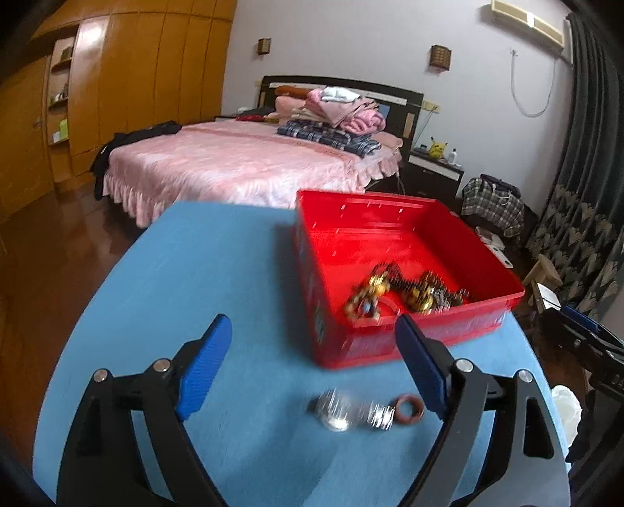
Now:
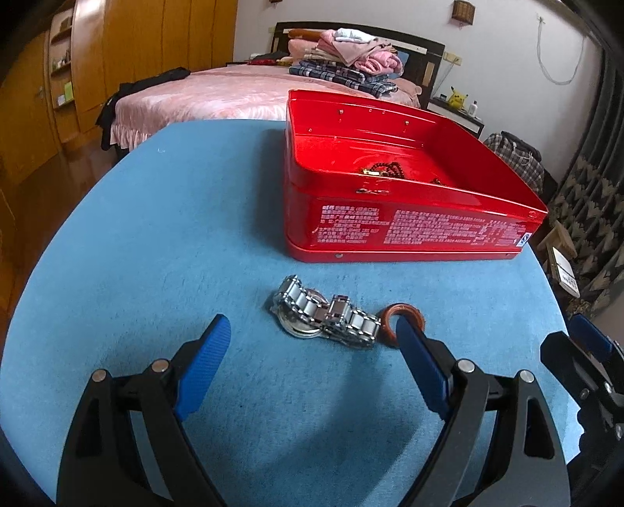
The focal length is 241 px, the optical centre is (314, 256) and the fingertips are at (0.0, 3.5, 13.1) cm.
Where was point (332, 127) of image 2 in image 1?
[335, 221]
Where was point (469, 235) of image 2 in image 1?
[458, 330]
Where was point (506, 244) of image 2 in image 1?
[489, 324]
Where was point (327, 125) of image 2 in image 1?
[330, 220]
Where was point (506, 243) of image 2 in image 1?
[489, 323]
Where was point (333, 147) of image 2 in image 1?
[337, 242]
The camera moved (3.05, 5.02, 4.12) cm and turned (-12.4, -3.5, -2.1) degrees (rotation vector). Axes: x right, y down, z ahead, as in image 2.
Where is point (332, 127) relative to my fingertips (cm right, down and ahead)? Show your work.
Same point in image 1: (335, 221)
Lens distortion: too large to triangulate
Depth ≈ 29.5 cm
Right of the camera ≈ 2.6 cm
Down from the camera ≈ -17.6 cm
Offset = (right, down, depth) − fingertips = (2.6, -17.6, 29.5) − (0.0, 3.5, 13.1) = (2.6, -21.1, 16.4) cm
If I closed now, would that point be between the fingertips? no
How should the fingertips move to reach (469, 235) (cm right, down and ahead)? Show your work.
Same point in image 1: (458, 330)
Lens distortion: too large to triangulate
Depth ≈ 15.4 cm
Right of the camera ≈ 11.7 cm
Down from the camera ≈ -1.5 cm
Offset = (right, down, depth) − fingertips = (11.7, -1.5, 15.4) − (0.0, 3.5, 13.1) = (11.7, -5.0, 2.3) cm
If I closed now, would that point be between the fingertips? no
